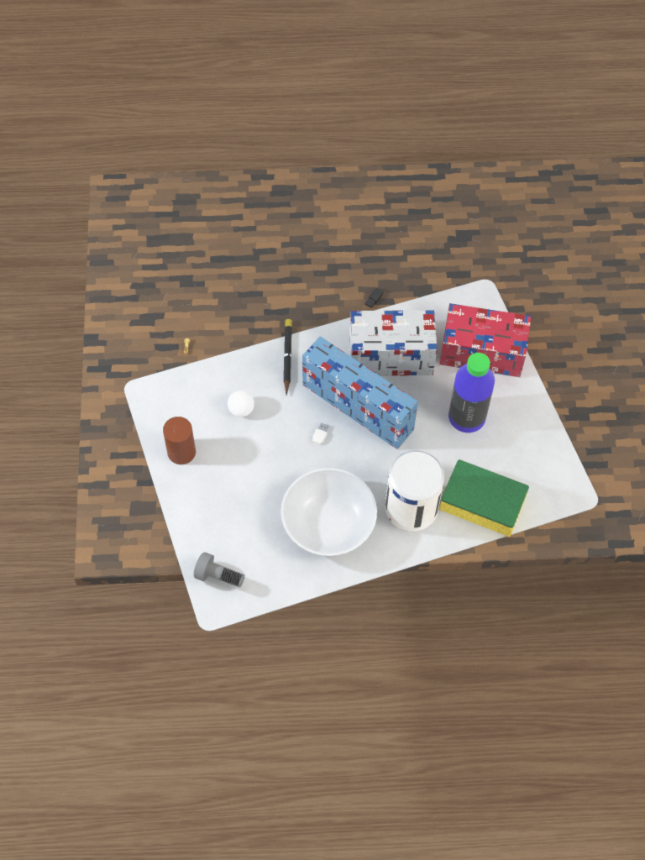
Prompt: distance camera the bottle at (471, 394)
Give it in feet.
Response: 6.1

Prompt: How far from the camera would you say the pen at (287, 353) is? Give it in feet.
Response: 6.6

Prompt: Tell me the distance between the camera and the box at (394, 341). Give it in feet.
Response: 6.4

